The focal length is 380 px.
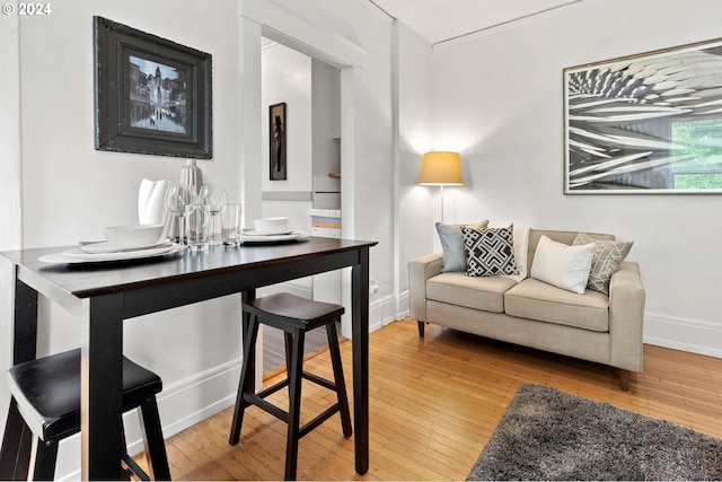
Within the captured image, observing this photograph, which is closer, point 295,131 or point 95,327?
point 95,327

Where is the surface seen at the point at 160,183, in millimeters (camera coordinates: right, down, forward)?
(-866, -249, 1653)

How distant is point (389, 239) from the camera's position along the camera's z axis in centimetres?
350

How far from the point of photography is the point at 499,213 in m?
3.62

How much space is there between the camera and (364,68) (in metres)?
3.09

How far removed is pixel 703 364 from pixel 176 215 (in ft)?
11.0

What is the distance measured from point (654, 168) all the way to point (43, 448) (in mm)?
3746

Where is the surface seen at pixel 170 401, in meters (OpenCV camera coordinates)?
(-0.91, 0.76, 1.82)

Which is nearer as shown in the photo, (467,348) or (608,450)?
(608,450)

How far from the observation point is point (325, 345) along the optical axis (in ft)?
9.64

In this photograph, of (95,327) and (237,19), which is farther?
(237,19)

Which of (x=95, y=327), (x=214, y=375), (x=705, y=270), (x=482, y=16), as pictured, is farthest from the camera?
(x=482, y=16)

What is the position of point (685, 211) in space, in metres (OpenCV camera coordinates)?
(2.36, -0.21, 2.79)

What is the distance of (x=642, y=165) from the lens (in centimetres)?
292

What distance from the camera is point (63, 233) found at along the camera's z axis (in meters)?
1.49

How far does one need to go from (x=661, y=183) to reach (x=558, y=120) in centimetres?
92

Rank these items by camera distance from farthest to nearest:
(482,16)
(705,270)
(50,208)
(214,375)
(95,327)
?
1. (482,16)
2. (705,270)
3. (214,375)
4. (50,208)
5. (95,327)

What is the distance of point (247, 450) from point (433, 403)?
0.99 meters

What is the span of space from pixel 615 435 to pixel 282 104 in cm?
373

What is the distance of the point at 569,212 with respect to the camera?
3.26 metres

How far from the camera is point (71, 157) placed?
1501 millimetres

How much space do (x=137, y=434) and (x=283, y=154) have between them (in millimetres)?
2906

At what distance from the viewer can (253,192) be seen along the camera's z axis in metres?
2.16
